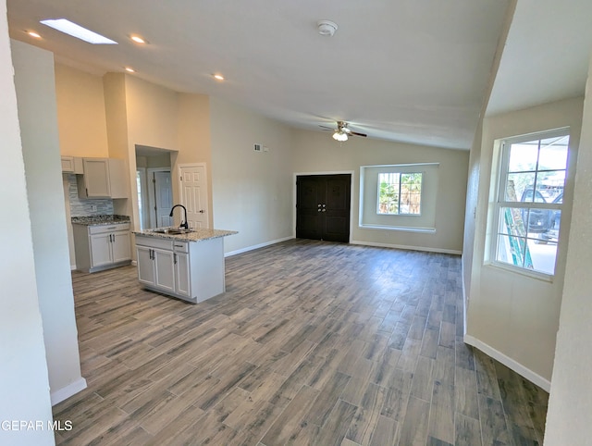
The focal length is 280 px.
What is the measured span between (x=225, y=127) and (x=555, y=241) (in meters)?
5.64

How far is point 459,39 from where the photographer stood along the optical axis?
5.76 ft

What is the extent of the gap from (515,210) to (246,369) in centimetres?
268

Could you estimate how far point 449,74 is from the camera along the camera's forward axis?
2262mm

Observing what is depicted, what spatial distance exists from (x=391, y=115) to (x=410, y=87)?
4.09 feet

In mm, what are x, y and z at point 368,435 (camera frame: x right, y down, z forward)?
(445, 1300, 1700)

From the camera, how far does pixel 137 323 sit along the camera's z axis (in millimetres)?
3107

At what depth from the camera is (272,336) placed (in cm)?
285

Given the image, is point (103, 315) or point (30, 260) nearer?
point (30, 260)

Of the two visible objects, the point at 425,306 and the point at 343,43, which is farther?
the point at 425,306

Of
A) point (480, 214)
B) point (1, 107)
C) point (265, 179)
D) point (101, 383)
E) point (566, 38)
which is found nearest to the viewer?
point (1, 107)

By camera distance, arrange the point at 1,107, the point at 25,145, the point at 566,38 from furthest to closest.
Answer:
the point at 25,145, the point at 566,38, the point at 1,107

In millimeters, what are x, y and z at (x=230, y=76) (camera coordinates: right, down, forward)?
(-913, -2052, 3885)

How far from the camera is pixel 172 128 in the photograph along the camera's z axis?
5.90 m

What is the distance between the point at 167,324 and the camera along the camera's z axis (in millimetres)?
3090

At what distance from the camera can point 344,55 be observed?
235 centimetres

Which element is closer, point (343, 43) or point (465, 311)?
point (343, 43)

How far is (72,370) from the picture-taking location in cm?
205

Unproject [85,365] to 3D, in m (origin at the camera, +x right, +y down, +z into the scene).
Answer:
(-1.79, 1.21, 2.37)

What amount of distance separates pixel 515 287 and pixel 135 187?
595cm

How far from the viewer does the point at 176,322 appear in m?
3.13

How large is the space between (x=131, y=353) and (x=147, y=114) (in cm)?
455

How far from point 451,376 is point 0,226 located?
2.89 metres
